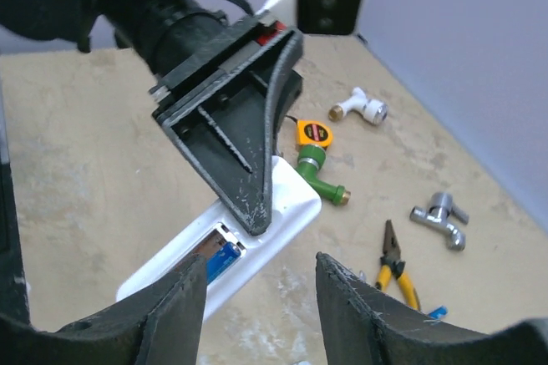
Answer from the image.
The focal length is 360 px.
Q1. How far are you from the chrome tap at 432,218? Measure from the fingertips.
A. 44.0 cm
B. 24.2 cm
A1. A. 44.0 cm

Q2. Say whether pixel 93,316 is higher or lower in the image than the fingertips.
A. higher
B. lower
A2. B. lower

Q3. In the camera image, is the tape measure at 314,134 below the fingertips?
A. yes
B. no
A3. B. no

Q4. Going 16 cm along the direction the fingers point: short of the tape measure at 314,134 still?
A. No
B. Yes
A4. B. Yes

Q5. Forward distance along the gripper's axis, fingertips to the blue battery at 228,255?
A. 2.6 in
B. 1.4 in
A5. B. 1.4 in

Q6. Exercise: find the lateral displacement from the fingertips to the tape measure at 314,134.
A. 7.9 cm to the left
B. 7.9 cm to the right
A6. B. 7.9 cm to the right

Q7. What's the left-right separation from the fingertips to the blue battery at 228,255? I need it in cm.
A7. 1.9 cm to the left

